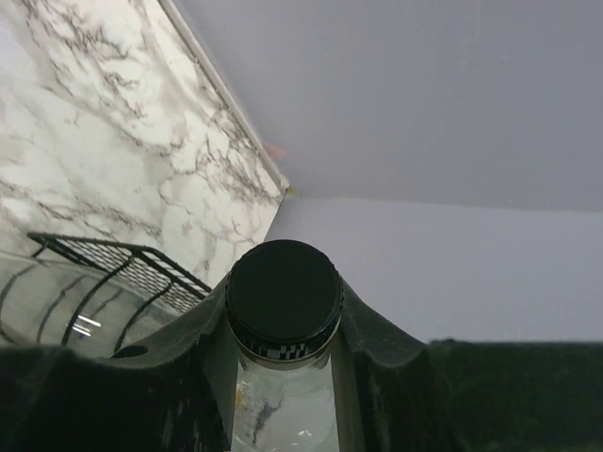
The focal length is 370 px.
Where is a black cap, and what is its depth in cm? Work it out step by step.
Location: (284, 286)
Endpoints: (284, 240), (284, 361)
Apparent span = 361 - 240 = 121 px
Actual span ≈ 3.4 cm
Distance = focal length · actual span / apparent span = 370 · 3.4 / 121 = 10.4 cm
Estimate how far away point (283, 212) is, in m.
0.641
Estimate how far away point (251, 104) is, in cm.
50.0
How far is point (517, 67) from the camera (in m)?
0.337
